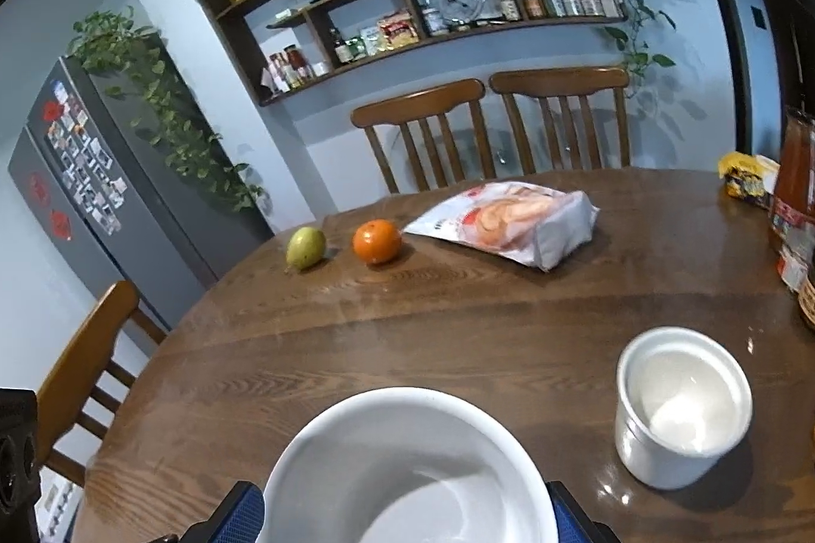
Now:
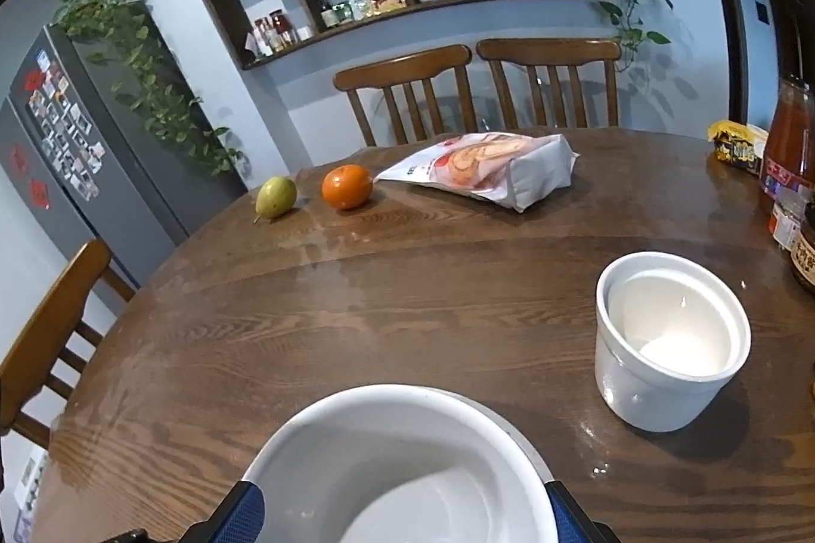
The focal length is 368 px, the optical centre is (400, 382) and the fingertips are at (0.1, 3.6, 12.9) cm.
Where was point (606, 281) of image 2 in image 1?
[628, 364]
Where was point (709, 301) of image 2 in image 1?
[717, 371]
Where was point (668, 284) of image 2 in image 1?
[681, 356]
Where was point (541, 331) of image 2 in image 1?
[567, 397]
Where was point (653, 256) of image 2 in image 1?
[668, 332]
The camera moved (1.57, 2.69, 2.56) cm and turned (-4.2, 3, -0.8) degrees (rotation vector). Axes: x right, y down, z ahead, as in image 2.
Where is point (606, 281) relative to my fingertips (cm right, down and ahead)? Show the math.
In image 1: (628, 364)
Lens distortion: too large to triangulate
Depth ≈ 15.2 cm
Right of the camera ≈ 9.9 cm
Down from the camera ≈ -4.9 cm
Offset = (right, down, depth) − fingertips = (9.9, -4.9, 15.2) − (0.1, 3.6, 12.9) = (9.8, -8.5, 2.3) cm
Would closing now pinch that exact spot? no
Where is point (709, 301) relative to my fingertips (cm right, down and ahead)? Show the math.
In image 1: (717, 371)
Lens distortion: too large to triangulate
Depth ≈ 13.8 cm
Right of the camera ≈ 16.1 cm
Down from the camera ≈ -4.3 cm
Offset = (right, down, depth) − fingertips = (16.1, -4.3, 13.8) − (0.1, 3.6, 12.9) = (16.0, -7.9, 0.9) cm
Would closing now pinch that exact spot? no
